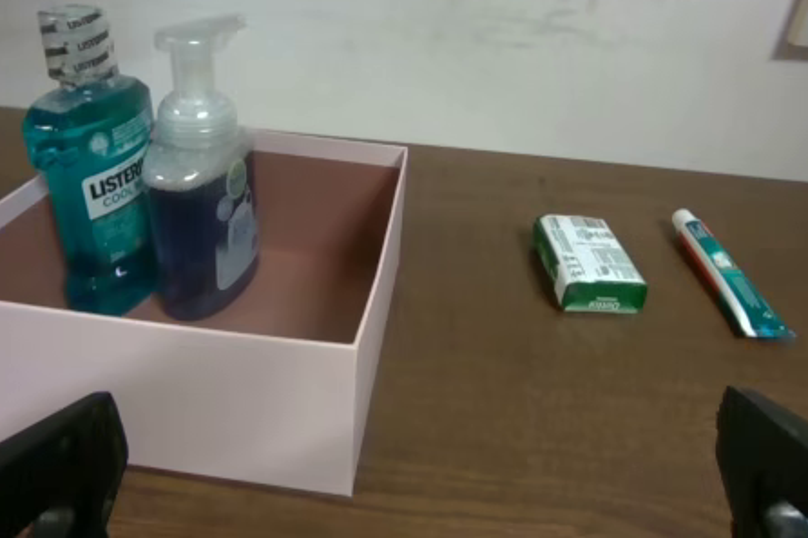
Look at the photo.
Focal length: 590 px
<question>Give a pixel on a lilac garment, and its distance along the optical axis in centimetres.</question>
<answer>not in the image</answer>
